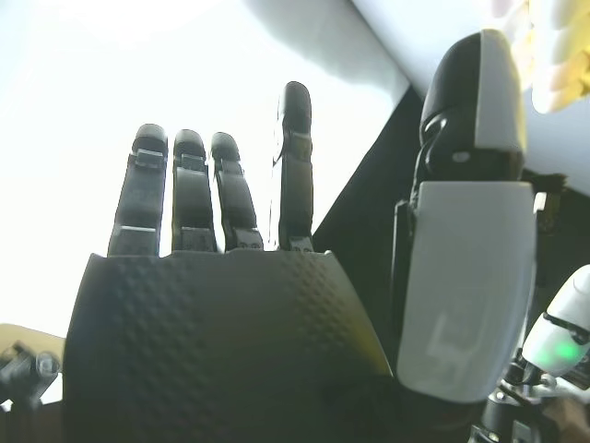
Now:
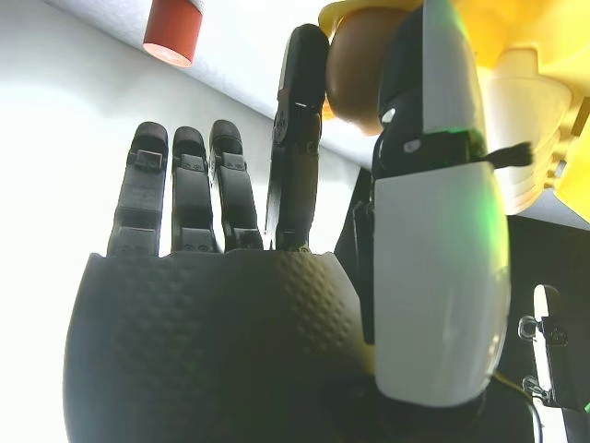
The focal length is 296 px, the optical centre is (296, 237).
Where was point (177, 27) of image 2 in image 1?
out of view
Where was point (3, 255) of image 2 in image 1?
[78, 60]
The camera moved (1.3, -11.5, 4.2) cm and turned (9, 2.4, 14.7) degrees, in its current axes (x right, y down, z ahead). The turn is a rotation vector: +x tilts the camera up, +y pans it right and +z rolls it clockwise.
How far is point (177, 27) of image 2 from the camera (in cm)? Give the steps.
Same point in image 1: out of view, so can't triangulate
Estimated depth ≈ 22.5 cm
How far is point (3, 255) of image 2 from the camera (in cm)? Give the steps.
Same point in image 1: (78, 60)
Lens distortion: too large to triangulate
Estimated depth ≈ 33.9 cm
